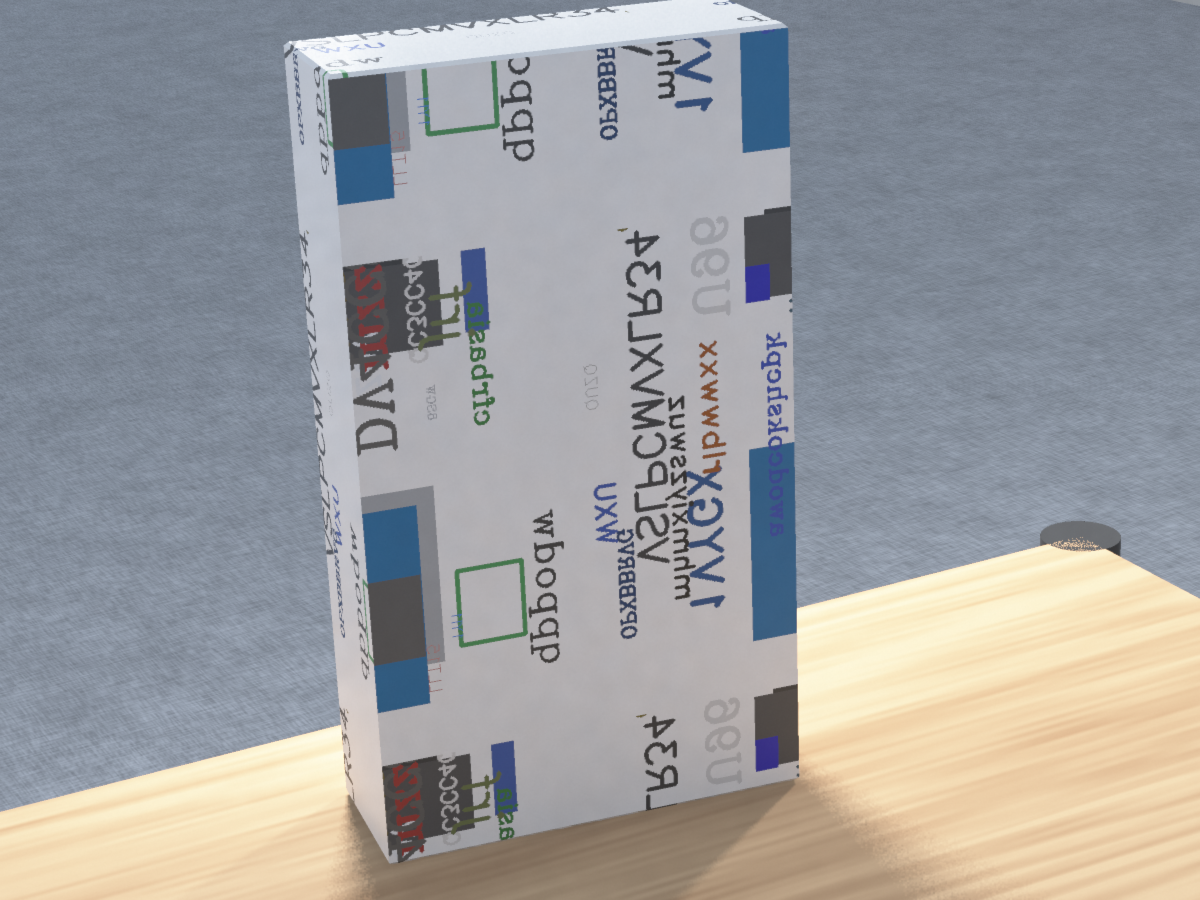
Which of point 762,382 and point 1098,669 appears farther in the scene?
point 1098,669

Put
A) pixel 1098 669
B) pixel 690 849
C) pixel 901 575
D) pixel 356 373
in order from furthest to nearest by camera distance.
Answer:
pixel 901 575 → pixel 1098 669 → pixel 690 849 → pixel 356 373

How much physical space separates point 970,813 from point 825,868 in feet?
0.125

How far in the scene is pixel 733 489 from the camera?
52.6 centimetres

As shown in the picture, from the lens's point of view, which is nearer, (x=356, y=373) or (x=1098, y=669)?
(x=356, y=373)

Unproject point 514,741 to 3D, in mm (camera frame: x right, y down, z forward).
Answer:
(-18, 60, 527)

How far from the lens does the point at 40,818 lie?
552 millimetres

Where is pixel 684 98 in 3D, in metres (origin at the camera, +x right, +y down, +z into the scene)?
(0.016, -0.068, 0.494)

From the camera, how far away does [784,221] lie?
510 mm

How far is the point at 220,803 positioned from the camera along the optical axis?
0.555 metres

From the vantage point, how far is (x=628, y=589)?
20.66 inches

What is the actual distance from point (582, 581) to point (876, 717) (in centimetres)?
9.6

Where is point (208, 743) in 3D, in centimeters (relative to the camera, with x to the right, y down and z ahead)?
(-28.5, 21.4, 186.8)

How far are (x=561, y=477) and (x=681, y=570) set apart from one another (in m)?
0.035

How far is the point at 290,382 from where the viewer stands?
8.622 ft

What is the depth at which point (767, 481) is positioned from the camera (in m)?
0.528

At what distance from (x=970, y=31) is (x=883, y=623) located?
362.7cm

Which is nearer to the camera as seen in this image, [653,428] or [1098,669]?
[653,428]

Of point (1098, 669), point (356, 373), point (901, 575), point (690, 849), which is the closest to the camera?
point (356, 373)

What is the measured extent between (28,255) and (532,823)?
8.826 ft

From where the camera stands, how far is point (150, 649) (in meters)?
2.026

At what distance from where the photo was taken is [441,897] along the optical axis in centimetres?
51.4

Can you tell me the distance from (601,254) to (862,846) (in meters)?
0.134
